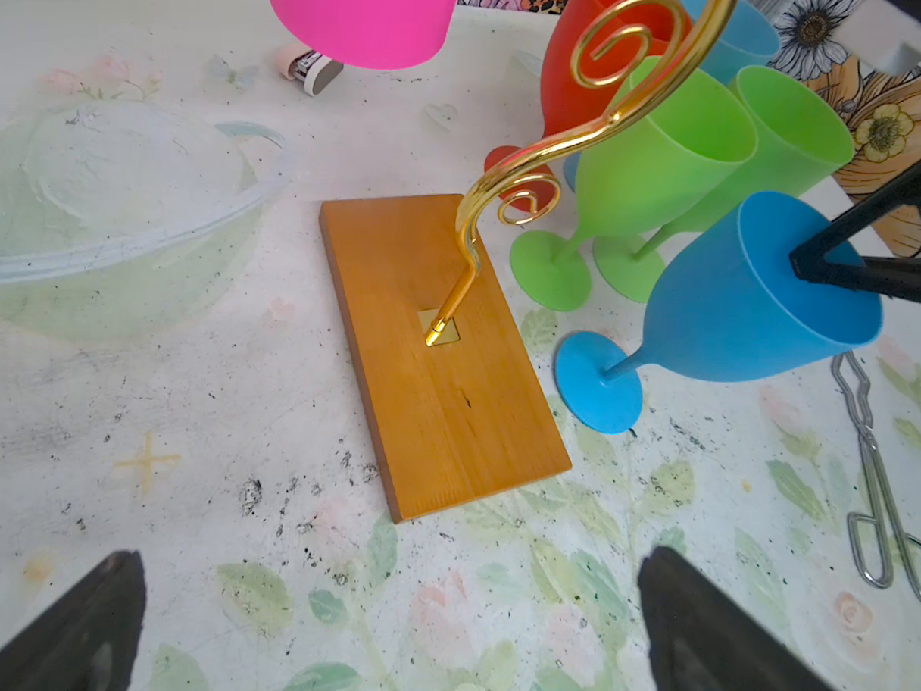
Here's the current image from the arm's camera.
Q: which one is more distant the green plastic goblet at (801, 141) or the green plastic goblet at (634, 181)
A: green plastic goblet at (801, 141)
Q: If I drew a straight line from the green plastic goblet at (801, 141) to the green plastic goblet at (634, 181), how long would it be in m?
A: 0.156
